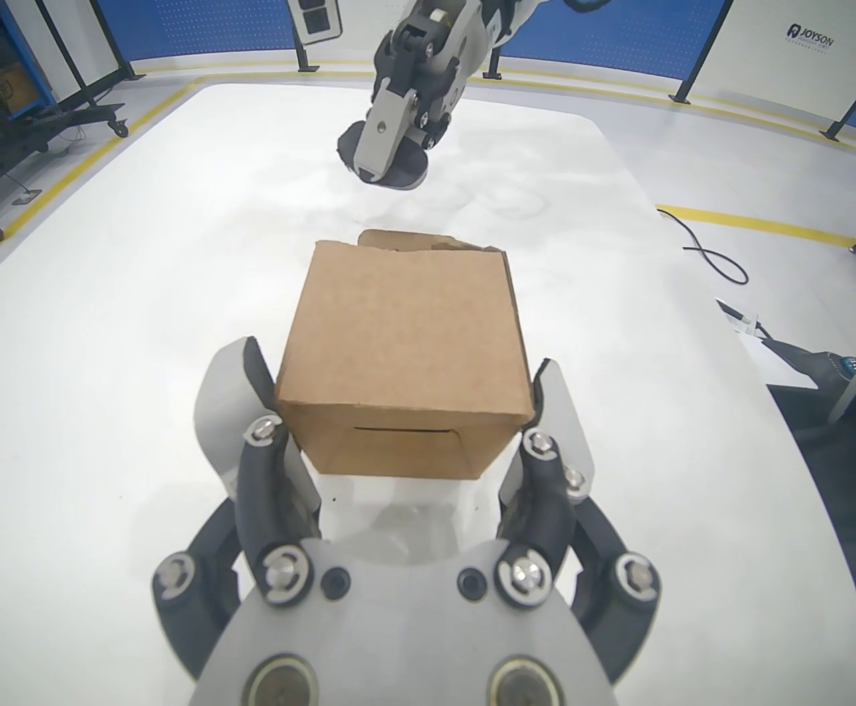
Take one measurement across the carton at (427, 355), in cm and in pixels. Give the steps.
Real size ≈ 7.6 cm
Edges: (285, 349), (527, 360)
Apparent size = √((527 − 285)² + (360 − 349)²) = 242 px
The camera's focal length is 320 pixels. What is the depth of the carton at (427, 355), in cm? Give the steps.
Distance from the camera = focal length × real size ÷ apparent size = 320 × 7.6 ÷ 242 = 10.0 cm
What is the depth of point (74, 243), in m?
0.248
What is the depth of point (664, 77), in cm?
226.3
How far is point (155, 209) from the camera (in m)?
0.277
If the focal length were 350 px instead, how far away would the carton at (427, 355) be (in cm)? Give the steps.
Distance from the camera = focal length × real size ÷ apparent size = 350 × 7.6 ÷ 242 = 11.0 cm
